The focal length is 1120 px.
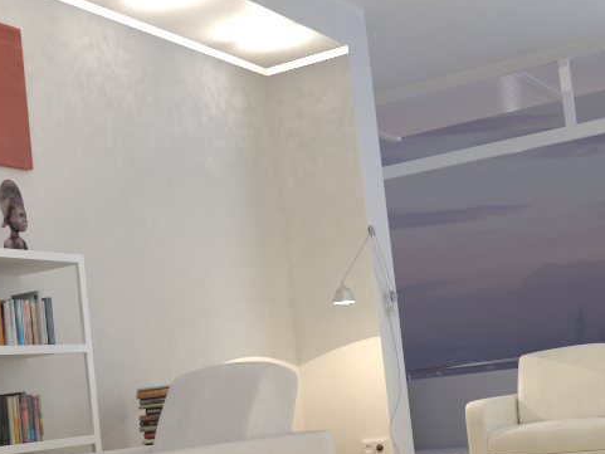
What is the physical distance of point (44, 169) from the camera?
632 cm

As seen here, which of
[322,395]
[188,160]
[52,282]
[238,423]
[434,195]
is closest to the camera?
[238,423]

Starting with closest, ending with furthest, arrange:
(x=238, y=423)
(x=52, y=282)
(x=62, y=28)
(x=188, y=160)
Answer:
(x=238, y=423), (x=52, y=282), (x=62, y=28), (x=188, y=160)

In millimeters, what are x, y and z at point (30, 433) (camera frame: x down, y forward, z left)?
(992, 5311, 1308)

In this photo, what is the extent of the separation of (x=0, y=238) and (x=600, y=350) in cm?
389

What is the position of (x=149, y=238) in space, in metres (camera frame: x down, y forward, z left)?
(0.07, 7.03, 0.96)

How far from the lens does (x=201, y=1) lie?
23.4 feet

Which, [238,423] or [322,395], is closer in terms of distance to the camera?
[238,423]

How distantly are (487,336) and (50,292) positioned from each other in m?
9.45

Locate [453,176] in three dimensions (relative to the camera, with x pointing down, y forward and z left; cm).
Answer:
(-67, 1504, -202)

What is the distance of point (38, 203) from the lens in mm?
6226

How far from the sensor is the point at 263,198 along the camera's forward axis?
8304 millimetres

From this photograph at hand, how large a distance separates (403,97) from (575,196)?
5.21 metres

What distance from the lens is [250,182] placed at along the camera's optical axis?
26.9 ft

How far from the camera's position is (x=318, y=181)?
835 cm

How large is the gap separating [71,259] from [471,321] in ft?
31.9

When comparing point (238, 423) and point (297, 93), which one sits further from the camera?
point (297, 93)

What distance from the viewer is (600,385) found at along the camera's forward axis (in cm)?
717

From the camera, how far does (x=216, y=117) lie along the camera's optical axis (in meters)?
7.95

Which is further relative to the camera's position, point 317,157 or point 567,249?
point 567,249

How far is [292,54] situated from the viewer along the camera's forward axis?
8.40 m

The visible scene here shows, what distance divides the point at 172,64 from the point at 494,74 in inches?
154

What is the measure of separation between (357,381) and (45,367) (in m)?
2.73
